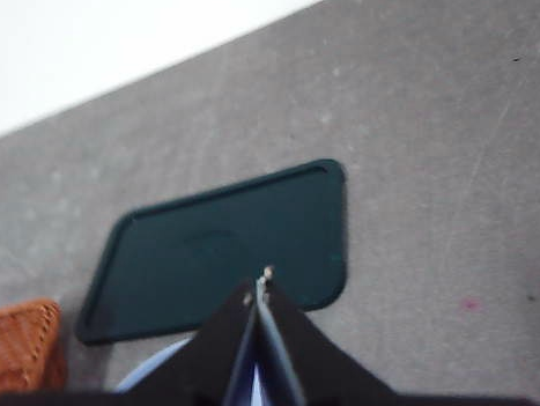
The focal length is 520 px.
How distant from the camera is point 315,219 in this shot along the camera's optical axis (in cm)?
45.9

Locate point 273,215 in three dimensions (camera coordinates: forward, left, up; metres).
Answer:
(0.483, -0.003, -0.012)

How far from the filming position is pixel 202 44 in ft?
2.62

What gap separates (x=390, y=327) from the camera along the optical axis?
1.222ft

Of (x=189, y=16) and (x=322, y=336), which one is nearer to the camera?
(x=322, y=336)

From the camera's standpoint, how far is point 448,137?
464 mm

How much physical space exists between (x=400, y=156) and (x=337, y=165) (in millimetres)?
58

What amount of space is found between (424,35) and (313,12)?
202mm

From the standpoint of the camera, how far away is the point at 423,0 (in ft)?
2.04

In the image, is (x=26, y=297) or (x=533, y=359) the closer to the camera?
(x=533, y=359)

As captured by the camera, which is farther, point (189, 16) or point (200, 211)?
point (189, 16)

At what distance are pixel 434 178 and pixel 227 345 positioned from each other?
1.242 feet

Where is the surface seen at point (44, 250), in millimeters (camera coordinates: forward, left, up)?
(628, 273, -57)

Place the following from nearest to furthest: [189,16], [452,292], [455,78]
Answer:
[452,292], [455,78], [189,16]

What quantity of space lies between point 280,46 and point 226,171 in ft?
0.76

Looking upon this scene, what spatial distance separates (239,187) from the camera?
1.728ft

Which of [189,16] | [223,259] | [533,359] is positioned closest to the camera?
[533,359]

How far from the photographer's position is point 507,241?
376mm

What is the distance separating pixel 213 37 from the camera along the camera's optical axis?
2.592 feet

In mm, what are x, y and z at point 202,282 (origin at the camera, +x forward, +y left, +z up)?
(466, 60, -71)

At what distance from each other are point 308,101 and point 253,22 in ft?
0.81

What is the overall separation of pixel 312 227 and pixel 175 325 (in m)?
0.15

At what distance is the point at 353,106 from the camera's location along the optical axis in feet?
1.80
